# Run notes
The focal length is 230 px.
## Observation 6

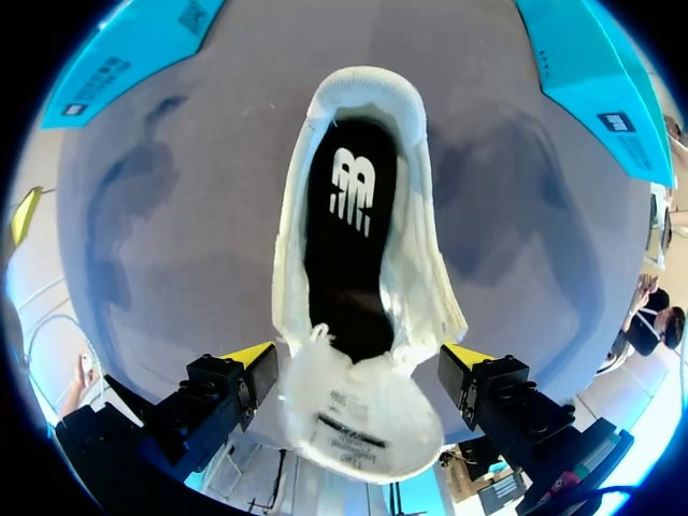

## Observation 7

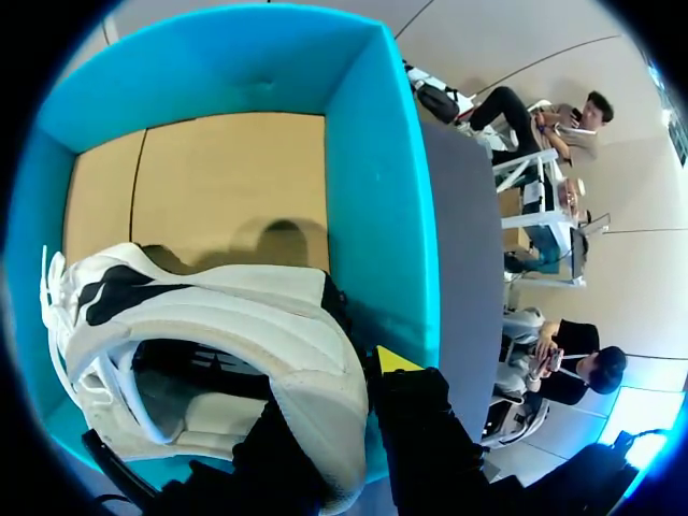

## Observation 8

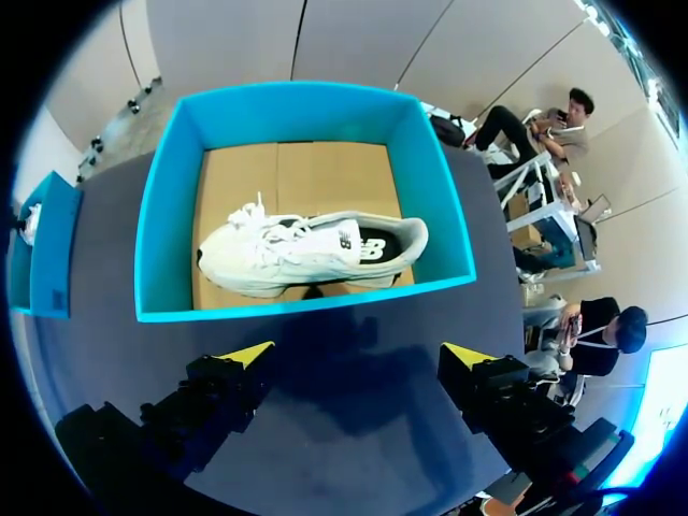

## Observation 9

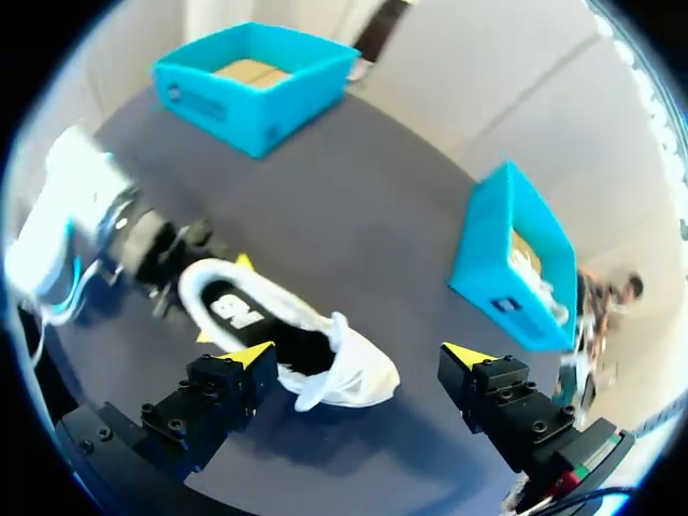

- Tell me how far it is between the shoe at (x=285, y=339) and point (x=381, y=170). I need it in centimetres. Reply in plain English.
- About 35.0 centimetres apart.
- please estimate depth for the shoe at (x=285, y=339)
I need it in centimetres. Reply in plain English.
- I'd say 24.7 centimetres.
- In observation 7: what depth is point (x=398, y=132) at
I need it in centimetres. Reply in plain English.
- Around 10.1 centimetres.
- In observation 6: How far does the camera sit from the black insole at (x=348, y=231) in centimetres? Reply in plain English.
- About 15.7 centimetres from the camera.
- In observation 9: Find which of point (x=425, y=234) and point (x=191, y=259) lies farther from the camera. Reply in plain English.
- Probably point (x=425, y=234).
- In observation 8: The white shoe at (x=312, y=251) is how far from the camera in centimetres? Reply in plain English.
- Depth: 23.2 centimetres.
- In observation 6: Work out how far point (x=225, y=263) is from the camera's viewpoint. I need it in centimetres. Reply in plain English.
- 19.9 centimetres from the camera.
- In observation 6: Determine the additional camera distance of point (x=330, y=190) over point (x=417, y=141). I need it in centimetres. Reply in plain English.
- 6.3 centimetres farther.
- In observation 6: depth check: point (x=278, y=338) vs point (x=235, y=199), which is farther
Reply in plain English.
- The farther one is point (x=278, y=338).
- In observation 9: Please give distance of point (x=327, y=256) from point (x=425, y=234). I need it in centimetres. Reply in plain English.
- Just about 19.4 centimetres.
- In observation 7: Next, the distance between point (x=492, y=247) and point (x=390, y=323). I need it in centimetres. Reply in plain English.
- Estimated: 30.1 centimetres.
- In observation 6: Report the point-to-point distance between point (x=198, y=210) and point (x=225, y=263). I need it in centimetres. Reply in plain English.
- Straight line: 6.2 centimetres.
